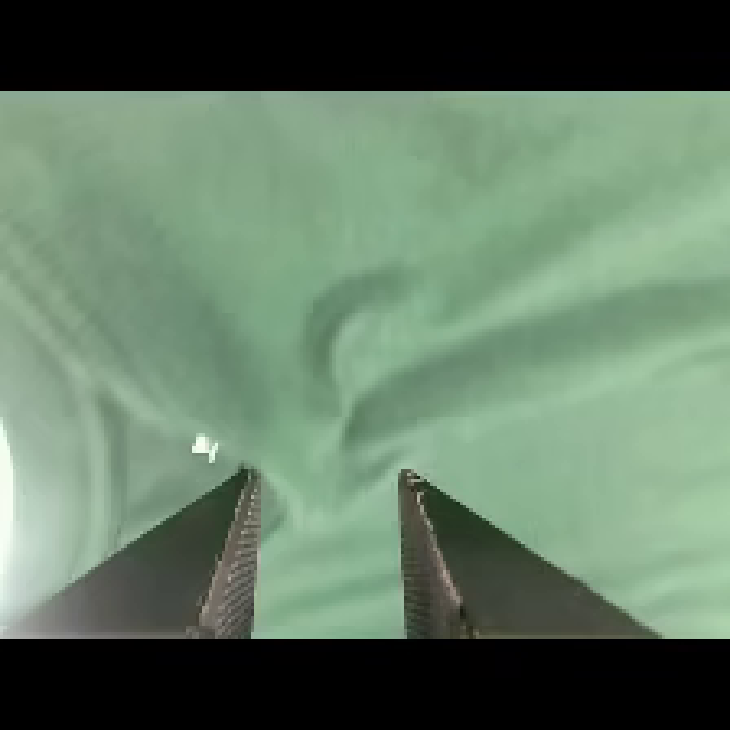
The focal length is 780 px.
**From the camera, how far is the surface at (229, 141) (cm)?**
18.9 centimetres

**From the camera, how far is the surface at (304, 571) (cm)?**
26.9 centimetres

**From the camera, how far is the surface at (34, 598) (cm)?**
24.0 centimetres

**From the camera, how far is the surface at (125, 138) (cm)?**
18.2 centimetres

